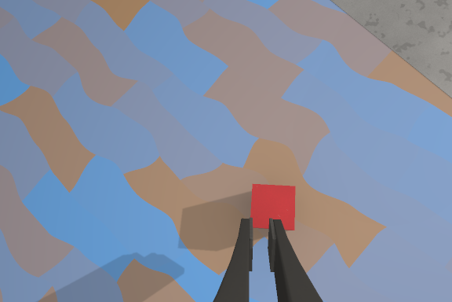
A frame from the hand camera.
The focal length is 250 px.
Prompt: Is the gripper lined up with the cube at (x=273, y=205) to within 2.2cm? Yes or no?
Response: yes

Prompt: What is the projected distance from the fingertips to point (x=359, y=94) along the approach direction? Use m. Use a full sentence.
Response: Ignoring sideways offset, point (x=359, y=94) is ahead of the fingertips along the gripper's axis by 0.072m.

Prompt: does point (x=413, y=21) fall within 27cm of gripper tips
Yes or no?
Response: yes

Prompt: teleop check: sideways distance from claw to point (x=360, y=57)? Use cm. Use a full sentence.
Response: Taken left-right from the claw, point (x=360, y=57) is located 7.1cm to the right.

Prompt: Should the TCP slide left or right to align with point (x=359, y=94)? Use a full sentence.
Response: Relative to my fingers, point (x=359, y=94) is on my right.

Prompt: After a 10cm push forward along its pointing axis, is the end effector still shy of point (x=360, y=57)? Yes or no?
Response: no

